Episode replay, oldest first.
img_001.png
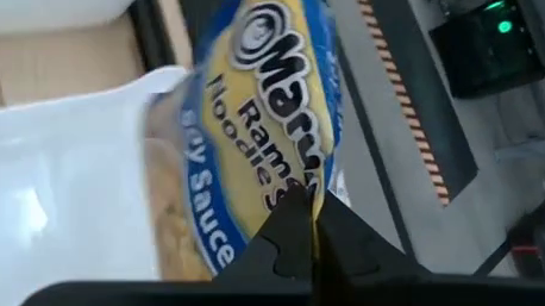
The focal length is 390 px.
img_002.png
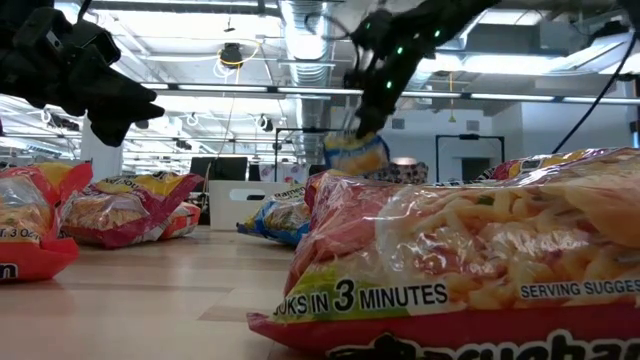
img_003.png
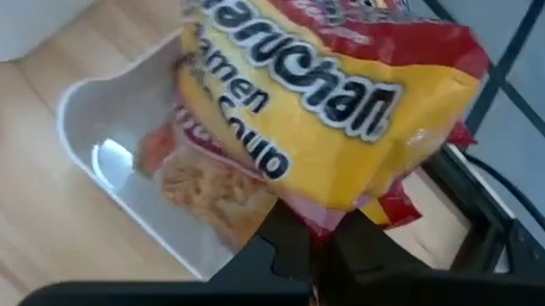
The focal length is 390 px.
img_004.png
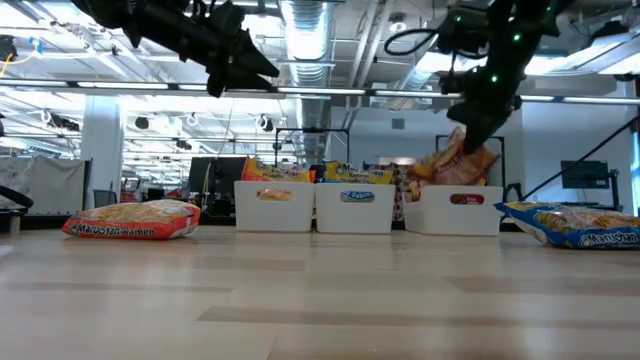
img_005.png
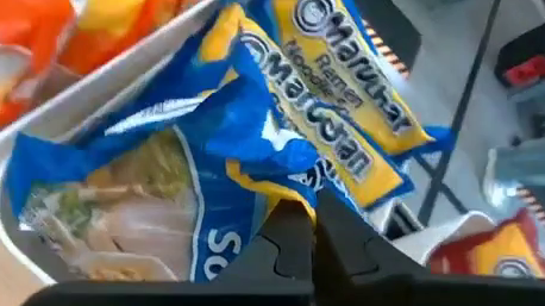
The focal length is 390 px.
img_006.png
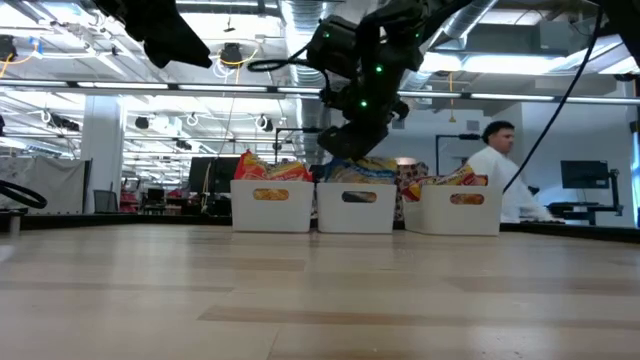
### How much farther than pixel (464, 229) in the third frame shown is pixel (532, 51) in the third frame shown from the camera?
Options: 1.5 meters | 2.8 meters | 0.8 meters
1.5 meters

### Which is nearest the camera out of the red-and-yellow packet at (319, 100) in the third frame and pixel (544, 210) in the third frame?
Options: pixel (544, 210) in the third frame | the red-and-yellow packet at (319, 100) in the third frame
the red-and-yellow packet at (319, 100) in the third frame

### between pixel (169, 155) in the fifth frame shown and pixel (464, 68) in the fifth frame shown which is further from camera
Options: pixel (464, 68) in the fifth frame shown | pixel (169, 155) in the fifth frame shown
pixel (464, 68) in the fifth frame shown

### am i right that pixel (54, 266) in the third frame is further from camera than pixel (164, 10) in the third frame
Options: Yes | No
No

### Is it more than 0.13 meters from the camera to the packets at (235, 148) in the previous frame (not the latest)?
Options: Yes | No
No

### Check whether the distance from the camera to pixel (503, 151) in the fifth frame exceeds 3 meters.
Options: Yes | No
No

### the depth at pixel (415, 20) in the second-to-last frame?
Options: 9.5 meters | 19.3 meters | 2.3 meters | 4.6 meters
2.3 meters

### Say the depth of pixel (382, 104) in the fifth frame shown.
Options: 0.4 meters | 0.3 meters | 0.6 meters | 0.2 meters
0.2 meters

